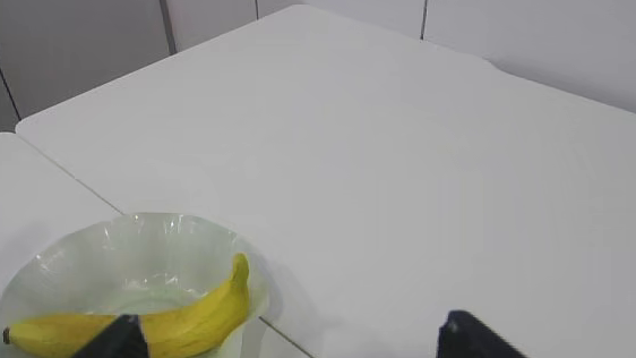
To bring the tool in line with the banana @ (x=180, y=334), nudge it left.
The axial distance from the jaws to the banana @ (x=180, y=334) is 26.9 centimeters.
